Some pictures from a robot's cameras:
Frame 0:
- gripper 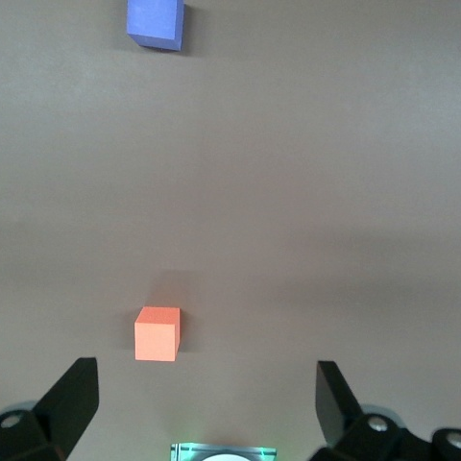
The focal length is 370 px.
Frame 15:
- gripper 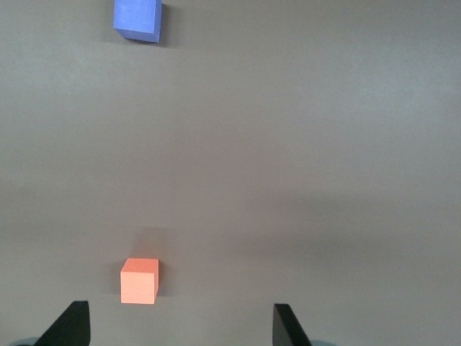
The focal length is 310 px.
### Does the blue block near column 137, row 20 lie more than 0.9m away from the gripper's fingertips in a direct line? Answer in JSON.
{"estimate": false}

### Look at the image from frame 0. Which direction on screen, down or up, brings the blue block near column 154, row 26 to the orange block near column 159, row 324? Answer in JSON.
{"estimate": "down"}

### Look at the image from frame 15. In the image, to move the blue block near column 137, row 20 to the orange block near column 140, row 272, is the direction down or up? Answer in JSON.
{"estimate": "down"}

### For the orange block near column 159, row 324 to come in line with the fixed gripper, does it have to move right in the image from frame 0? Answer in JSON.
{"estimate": true}

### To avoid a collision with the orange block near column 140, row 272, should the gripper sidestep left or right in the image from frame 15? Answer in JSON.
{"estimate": "right"}

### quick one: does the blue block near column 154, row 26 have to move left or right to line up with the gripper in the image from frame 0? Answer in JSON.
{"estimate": "right"}

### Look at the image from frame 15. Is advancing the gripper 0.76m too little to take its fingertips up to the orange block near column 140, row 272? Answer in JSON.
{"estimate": false}

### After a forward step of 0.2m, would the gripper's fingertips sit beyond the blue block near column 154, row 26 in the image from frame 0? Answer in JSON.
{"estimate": false}

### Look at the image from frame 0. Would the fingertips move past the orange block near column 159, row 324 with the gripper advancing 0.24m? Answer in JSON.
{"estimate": false}

